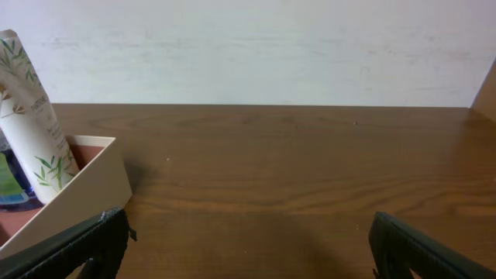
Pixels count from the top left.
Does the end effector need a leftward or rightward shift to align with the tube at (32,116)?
left

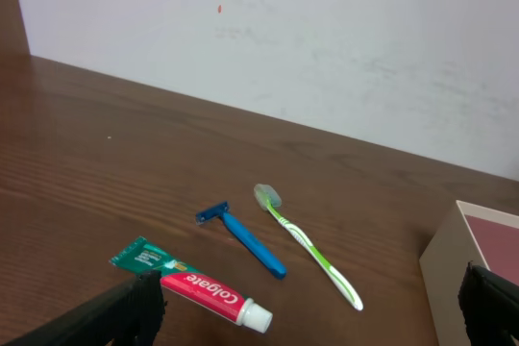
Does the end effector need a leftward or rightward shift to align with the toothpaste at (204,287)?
left

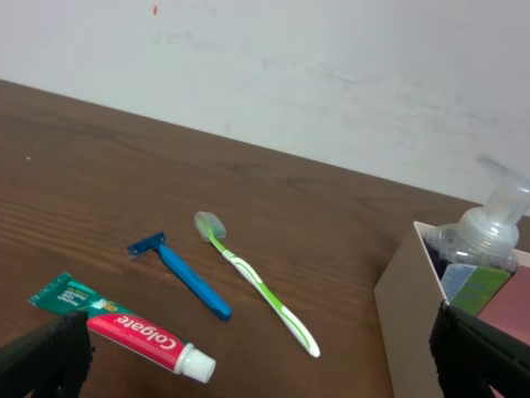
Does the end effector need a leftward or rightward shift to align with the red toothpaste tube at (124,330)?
left

